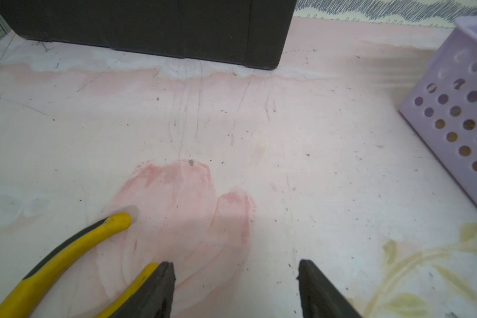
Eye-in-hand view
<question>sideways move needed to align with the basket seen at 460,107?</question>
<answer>Should be 19.1 centimeters right.</answer>
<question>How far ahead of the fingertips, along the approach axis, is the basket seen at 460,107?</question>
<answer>10.6 centimeters.</answer>
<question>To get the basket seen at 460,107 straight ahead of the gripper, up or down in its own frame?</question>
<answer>Move the gripper up.</answer>
